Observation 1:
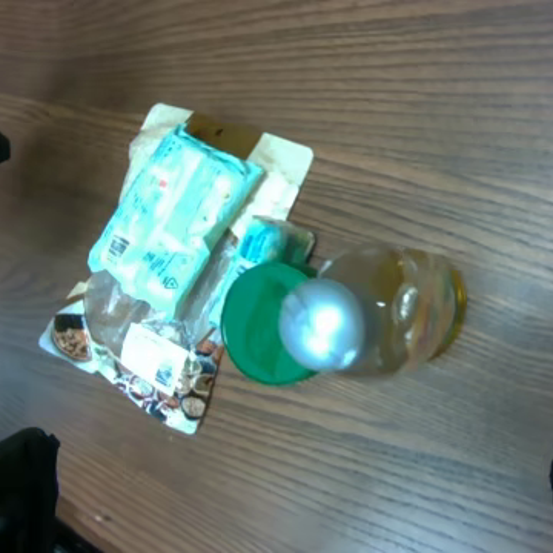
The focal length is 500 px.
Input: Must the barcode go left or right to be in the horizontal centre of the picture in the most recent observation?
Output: Right
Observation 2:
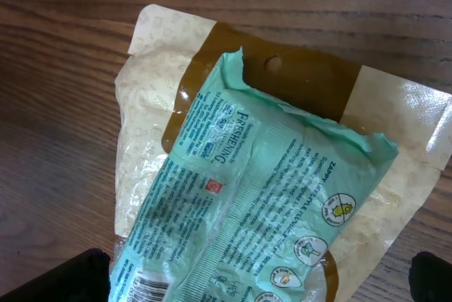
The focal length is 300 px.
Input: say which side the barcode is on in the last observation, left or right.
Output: Left
